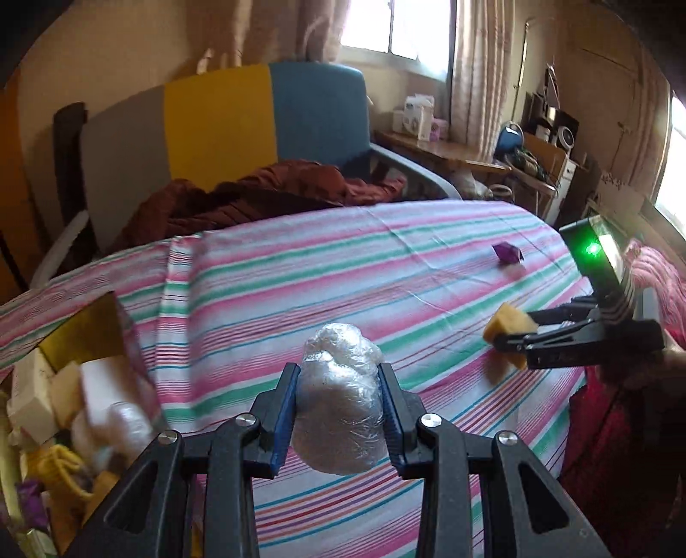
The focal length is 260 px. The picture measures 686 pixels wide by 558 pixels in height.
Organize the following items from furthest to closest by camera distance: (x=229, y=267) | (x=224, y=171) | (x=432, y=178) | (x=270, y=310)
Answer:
(x=224, y=171) → (x=432, y=178) → (x=229, y=267) → (x=270, y=310)

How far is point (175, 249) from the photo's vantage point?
35.5cm

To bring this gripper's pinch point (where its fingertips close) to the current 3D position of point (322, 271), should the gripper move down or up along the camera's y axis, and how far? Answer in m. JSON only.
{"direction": "up", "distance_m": 0.070}

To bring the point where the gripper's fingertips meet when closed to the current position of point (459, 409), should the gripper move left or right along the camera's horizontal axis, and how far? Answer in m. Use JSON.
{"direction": "right", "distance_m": 0.112}

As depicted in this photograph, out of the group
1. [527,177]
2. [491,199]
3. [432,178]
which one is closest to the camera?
[432,178]

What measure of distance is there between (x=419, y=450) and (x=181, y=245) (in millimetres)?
430

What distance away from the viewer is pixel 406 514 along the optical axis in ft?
0.461

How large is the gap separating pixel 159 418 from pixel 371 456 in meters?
0.175

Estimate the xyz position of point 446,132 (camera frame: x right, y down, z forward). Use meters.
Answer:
(0.638, -0.972, 1.210)

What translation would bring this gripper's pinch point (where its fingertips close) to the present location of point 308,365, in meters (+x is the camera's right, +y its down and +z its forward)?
(-0.011, -0.007, -0.024)

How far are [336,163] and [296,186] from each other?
1.537 feet

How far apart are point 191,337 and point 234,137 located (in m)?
0.759

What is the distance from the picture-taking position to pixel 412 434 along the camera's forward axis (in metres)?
0.072

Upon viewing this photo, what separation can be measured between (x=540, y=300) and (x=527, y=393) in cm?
19.0

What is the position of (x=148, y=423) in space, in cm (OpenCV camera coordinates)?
(-12.7, 8.3, 13.0)

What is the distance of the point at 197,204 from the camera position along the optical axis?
0.484 m

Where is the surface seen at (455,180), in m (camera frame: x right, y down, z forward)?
(0.527, -0.531, 1.003)

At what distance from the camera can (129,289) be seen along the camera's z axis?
11.44 inches

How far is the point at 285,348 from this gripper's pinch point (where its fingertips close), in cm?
12.8

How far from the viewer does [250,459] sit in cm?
6.3

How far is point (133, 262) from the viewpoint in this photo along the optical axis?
33.3 centimetres

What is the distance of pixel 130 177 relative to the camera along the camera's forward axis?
2.025 ft

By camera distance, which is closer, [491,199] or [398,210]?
[398,210]

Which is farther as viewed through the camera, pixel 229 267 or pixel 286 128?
pixel 286 128

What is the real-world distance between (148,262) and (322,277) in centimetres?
27.9

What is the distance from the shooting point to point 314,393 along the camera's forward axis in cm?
9.7

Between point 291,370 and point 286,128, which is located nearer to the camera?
point 291,370
